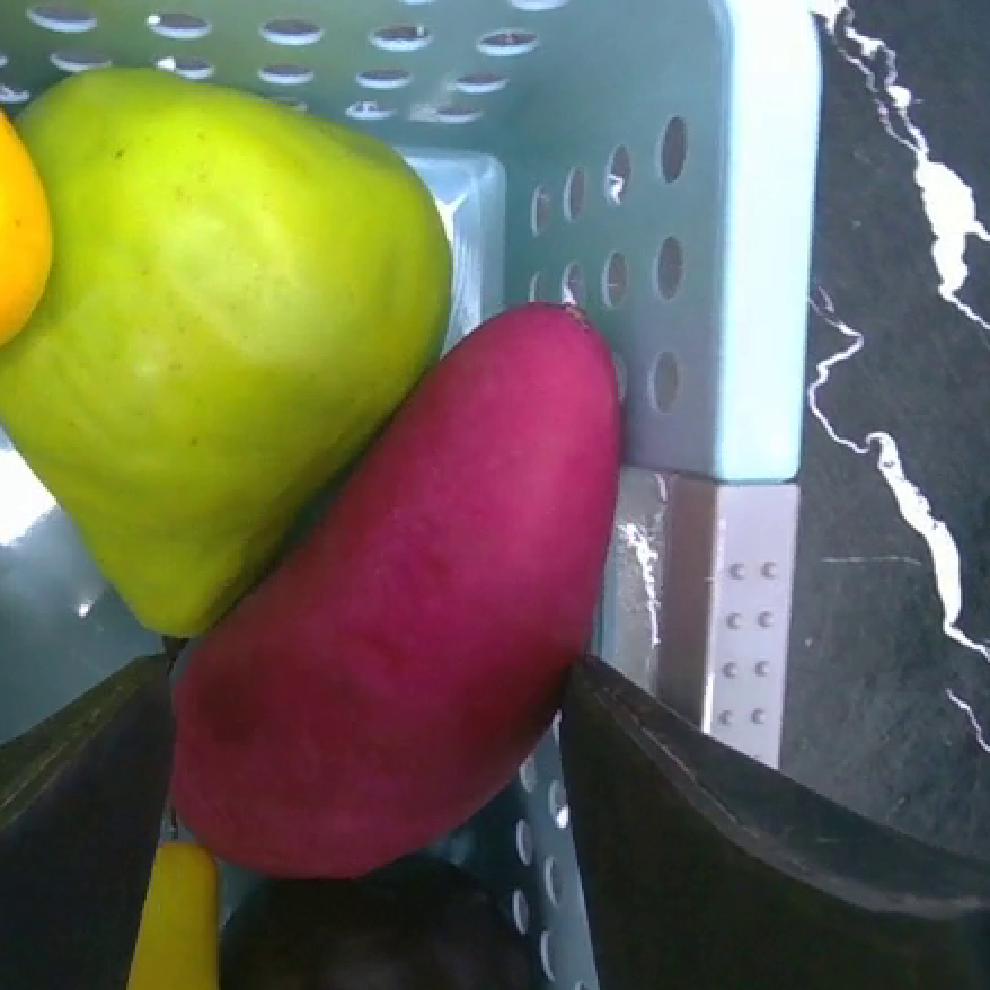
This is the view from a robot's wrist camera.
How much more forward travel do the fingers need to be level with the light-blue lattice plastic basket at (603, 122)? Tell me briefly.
Looks like 0.057 metres.

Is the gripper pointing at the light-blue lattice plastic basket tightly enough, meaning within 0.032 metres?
No

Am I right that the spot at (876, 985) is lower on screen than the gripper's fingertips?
Yes.

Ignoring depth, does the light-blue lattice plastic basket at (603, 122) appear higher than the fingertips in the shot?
Yes.

